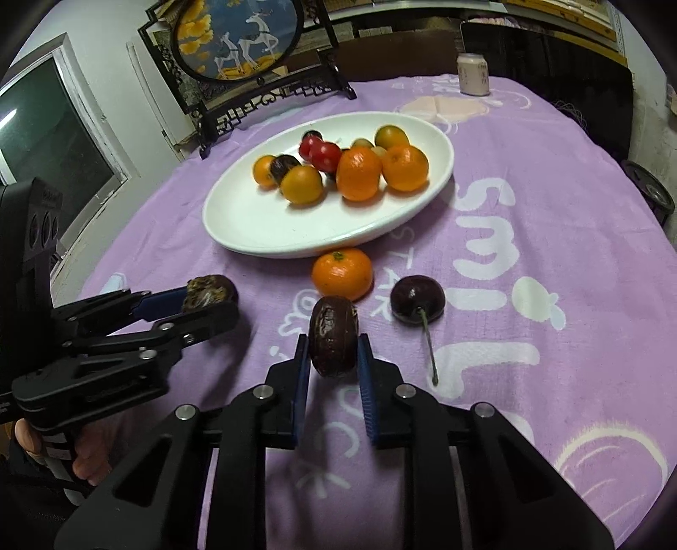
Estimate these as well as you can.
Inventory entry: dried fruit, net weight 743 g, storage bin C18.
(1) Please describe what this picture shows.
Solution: Two black grippers are working over a table with a purple patterned cloth, on which there are a white plate of small fruits and several loose items.
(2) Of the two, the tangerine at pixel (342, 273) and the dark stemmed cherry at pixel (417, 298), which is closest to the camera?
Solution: The dark stemmed cherry
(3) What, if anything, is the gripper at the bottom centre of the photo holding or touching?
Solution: It has a glossy, dark brown oval object between its jaws.
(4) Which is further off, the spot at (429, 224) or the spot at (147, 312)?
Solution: The spot at (429, 224)
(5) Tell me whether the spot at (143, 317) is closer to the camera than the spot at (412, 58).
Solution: Yep
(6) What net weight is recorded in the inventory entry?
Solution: 743 g
